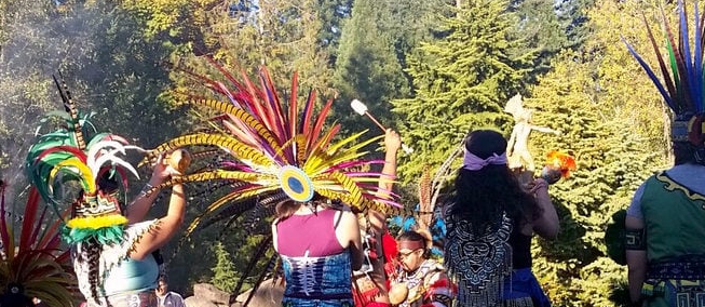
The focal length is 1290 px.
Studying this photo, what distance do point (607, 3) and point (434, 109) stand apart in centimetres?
825

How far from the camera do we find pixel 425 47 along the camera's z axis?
34.2 m

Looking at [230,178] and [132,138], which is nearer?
[230,178]

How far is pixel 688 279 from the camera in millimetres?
6229

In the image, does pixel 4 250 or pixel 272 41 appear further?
pixel 272 41

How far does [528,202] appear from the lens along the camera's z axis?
6.30 m

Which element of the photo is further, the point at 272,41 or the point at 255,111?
the point at 272,41

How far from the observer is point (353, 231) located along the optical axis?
23.1ft

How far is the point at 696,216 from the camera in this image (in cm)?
620

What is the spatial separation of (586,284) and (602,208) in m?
0.70

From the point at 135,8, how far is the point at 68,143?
3502 cm

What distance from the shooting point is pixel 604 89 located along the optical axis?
3928cm

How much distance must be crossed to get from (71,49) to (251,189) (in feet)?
93.0

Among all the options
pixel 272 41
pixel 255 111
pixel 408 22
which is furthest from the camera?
pixel 408 22

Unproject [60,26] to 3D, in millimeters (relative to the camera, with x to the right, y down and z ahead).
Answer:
(-7661, -3333, 33983)

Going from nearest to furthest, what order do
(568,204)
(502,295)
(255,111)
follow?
(502,295) → (255,111) → (568,204)

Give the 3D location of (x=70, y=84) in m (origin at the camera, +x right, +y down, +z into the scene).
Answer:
(-7.68, -1.87, 35.21)

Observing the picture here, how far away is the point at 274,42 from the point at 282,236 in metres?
40.5

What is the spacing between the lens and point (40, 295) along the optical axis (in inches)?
290

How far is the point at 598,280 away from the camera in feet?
35.5

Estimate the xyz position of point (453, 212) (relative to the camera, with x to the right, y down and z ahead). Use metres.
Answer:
(0.51, 0.29, 6.44)

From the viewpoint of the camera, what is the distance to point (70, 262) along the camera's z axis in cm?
730

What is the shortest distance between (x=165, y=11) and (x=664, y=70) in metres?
39.0
